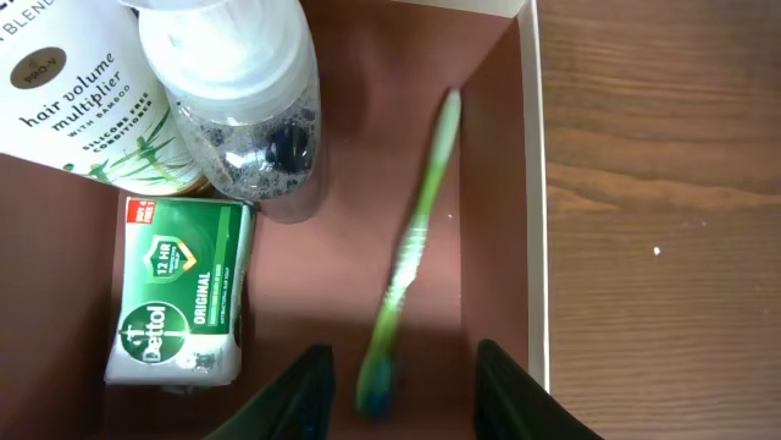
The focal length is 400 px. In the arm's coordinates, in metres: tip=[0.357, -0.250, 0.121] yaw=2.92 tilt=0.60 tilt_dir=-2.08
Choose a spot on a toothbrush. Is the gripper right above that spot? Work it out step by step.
Toothbrush: pixel (375, 378)
Going straight down, the gripper lands at: (348, 307)
Error right in the picture ≈ 0.016 m
Error up in the picture ≈ -0.037 m
Picture right, in the arm's axes = (cos(yaw), sin(yaw)) = (cos(2.92), sin(2.92)) = (-0.976, 0.220)
Picture up, in the arm's axes = (-sin(yaw), cos(yaw)) = (-0.220, -0.976)
Move = error right × picture right + error up × picture up = 0.016 × (-0.976, 0.220) + (-0.037) × (-0.220, -0.976) = (-0.007, 0.040) m
Goal = tip + move = (0.357, -0.250) + (-0.007, 0.040) = (0.350, -0.210) m
Distance to move = √((-0.007)² + 0.040²) = 0.041 m
Lined up (within 0.02 m)? 0.041 ≥ 0.02, so no
